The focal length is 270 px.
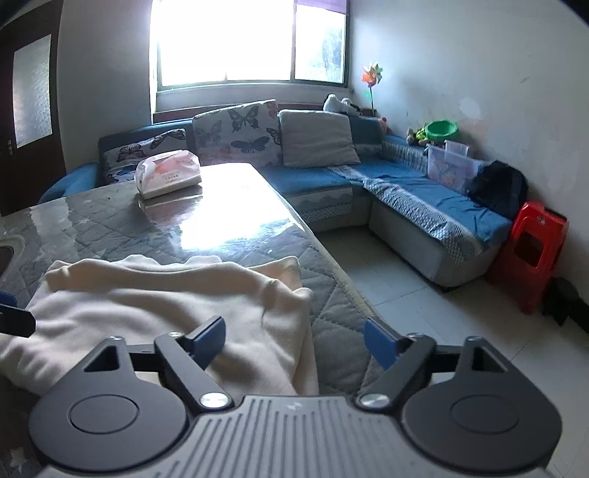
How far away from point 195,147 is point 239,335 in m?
1.822

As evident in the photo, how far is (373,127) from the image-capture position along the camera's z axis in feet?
7.051

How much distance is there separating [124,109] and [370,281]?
2.025 meters

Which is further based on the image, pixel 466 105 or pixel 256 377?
pixel 466 105

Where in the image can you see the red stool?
[530, 250]

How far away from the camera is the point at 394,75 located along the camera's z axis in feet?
6.516

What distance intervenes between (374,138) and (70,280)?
94.75 inches

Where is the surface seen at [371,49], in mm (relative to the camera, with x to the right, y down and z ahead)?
(784, -2104, 2114)

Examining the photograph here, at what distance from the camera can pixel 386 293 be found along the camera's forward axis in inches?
49.50

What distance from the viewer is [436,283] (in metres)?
1.256

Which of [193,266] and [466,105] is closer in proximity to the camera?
[193,266]

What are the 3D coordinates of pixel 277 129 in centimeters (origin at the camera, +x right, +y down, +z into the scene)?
(-12.8, -89.6, 180.8)

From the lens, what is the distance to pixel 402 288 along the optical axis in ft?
4.217

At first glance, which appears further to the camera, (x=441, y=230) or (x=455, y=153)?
(x=455, y=153)

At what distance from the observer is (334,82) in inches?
103.17

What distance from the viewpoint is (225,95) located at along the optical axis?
2223mm

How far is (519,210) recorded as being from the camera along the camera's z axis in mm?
1132

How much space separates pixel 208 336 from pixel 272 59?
3019mm
